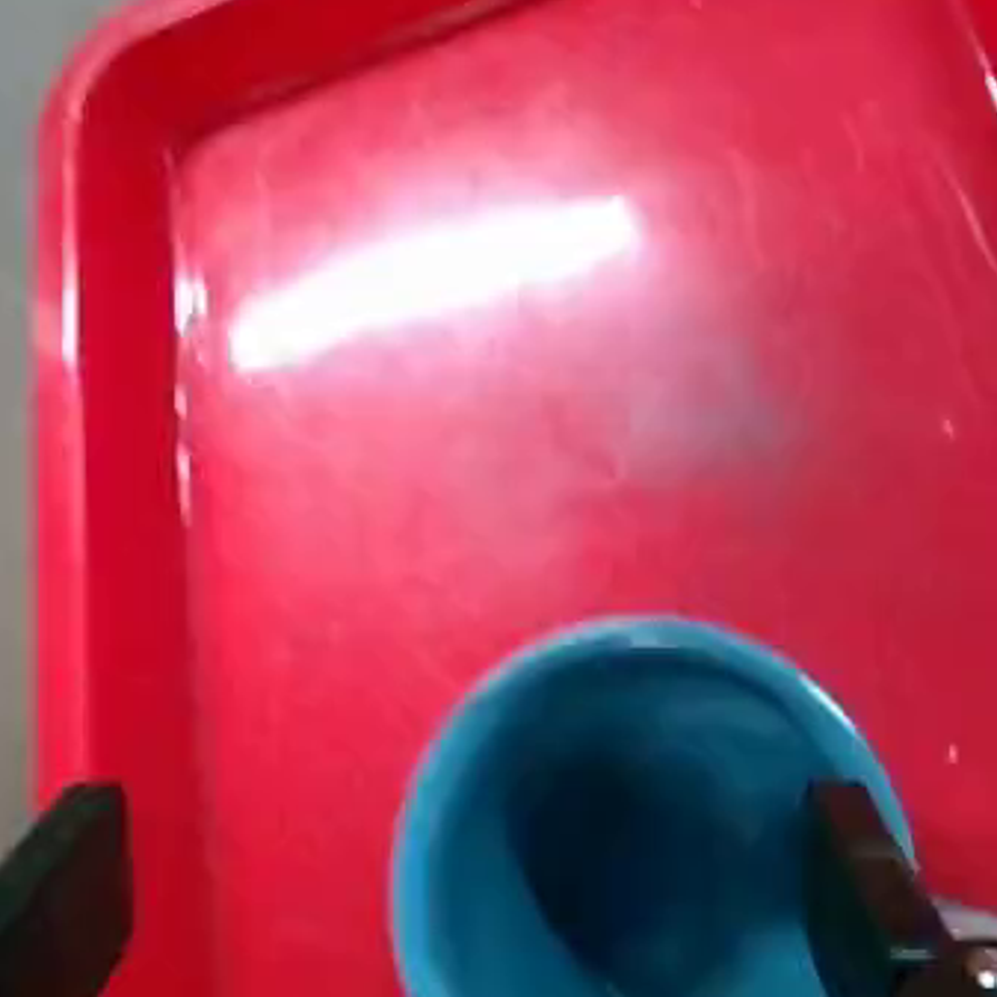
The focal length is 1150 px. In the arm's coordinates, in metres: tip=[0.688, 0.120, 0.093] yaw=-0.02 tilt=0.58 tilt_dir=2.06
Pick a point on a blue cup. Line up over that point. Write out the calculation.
Blue cup: at (625, 874)
Going straight down, the gripper lands at: (610, 807)
Error right in the image: about 0.001 m
Error up in the image: about -0.012 m
Image right, in the arm's axes = (cos(yaw), sin(yaw)) = (cos(-0.02), sin(-0.02)) = (1.000, -0.020)
Image up, in the arm's axes = (-sin(yaw), cos(yaw)) = (0.020, 1.000)
Move = error right * image right + error up * image up = 0.001 * (1.000, -0.020) + (-0.012) * (0.020, 1.000) = (0.001, -0.012) m
Goal = tip + move = (0.688, 0.120) + (0.001, -0.012) = (0.689, 0.108) m
Distance to move = sqrt(0.001^2 + (-0.012)^2) = 0.012 m
Lined up already (within 0.02 m)? 0.012 < 0.02, so yes
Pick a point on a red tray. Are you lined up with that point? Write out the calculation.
Red tray: at (474, 386)
Going straight down, the gripper lands at: (610, 807)
Error right in the image: about -0.034 m
Error up in the image: about 0.097 m
Image right, in the arm's axes = (cos(yaw), sin(yaw)) = (cos(-0.02), sin(-0.02)) = (1.000, -0.020)
Image up, in the arm's axes = (-sin(yaw), cos(yaw)) = (0.020, 1.000)
Move = error right * image right + error up * image up = -0.034 * (1.000, -0.020) + 0.097 * (0.020, 1.000) = (-0.032, 0.098) m
Goal = tip + move = (0.688, 0.120) + (-0.032, 0.098) = (0.656, 0.218) m
Distance to move = sqrt((-0.032)^2 + 0.098^2) = 0.103 m
Lined up (within 0.02 m)? 0.103 >= 0.02, so no
